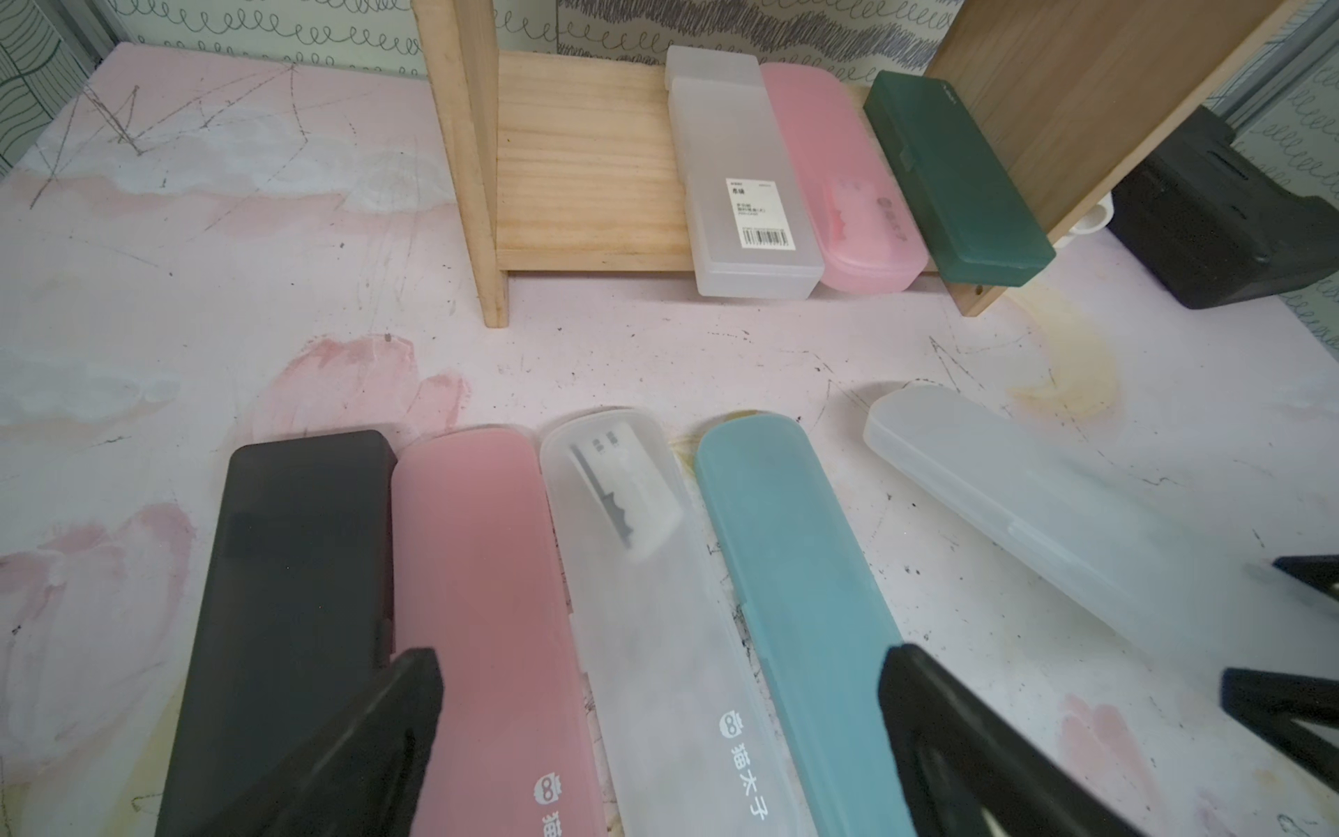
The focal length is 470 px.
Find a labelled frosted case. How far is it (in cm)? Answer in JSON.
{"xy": [685, 725], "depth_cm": 21.7}
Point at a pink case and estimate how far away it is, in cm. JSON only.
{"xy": [872, 242], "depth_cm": 29.2}
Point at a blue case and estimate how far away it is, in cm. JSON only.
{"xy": [816, 612], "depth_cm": 25.2}
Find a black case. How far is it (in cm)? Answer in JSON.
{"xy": [1206, 222], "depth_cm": 43.2}
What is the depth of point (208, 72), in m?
0.394
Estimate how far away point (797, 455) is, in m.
0.296
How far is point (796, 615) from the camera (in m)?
0.250
